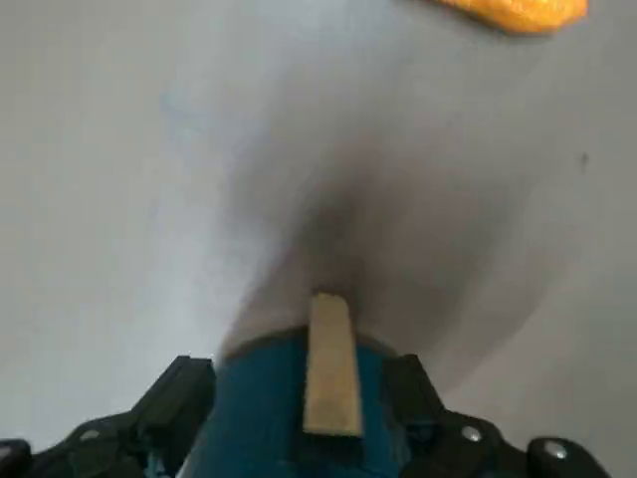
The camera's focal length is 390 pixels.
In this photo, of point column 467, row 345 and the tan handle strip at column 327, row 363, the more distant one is point column 467, row 345.
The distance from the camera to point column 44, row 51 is 25 centimeters.
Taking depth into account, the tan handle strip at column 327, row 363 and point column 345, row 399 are 3 centimeters apart.
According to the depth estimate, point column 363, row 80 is 26 centimeters from the camera.
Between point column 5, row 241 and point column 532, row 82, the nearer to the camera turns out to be point column 532, row 82.
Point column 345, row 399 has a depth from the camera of 25 centimeters.
